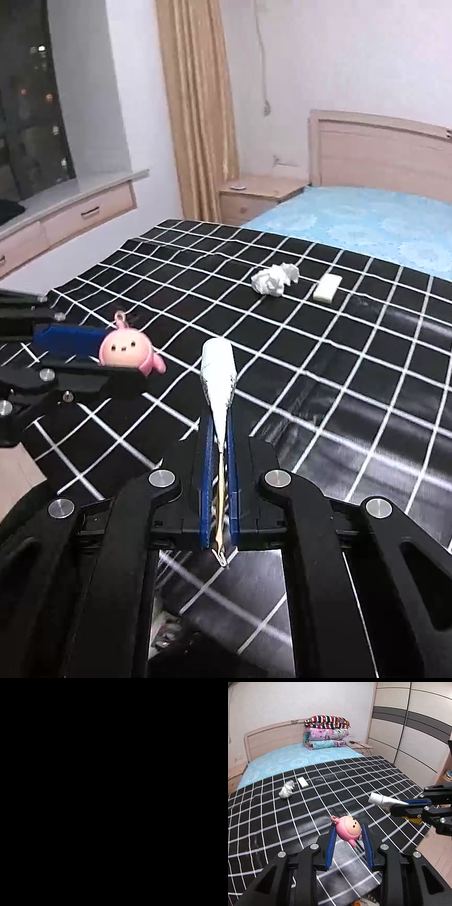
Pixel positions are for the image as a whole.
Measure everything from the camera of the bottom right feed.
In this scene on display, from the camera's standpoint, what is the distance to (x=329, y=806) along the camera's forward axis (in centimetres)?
30.6

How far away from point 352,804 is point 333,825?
212mm

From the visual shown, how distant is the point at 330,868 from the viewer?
0.594 feet

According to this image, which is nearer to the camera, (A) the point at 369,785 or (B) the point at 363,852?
(B) the point at 363,852

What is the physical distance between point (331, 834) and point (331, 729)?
163.5 cm

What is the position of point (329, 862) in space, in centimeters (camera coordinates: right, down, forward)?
(-0.9, 5.1, 7.0)

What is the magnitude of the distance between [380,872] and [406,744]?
1.963 metres

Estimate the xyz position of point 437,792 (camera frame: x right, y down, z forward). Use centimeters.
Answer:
(14.9, -0.4, 11.8)

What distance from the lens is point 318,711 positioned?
4.843 ft

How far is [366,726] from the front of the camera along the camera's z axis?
6.777 feet

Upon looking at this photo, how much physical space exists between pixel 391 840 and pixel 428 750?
5.615 feet

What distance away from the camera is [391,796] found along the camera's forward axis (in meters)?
0.355

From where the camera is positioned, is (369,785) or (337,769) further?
(337,769)

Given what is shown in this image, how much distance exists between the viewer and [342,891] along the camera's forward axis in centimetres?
14.4

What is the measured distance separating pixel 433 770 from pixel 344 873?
1801mm

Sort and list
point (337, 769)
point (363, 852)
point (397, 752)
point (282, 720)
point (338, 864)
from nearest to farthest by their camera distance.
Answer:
point (338, 864) → point (363, 852) → point (337, 769) → point (282, 720) → point (397, 752)

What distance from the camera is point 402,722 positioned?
1.367 meters

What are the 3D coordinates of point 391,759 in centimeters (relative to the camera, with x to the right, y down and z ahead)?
(97.9, -68.6, 187.1)

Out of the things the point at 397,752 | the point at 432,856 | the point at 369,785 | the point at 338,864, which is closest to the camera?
the point at 338,864

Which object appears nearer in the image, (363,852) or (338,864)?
(338,864)

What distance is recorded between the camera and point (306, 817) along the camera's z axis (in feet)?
0.898

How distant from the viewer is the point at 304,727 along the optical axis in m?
1.549

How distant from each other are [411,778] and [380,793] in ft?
5.439
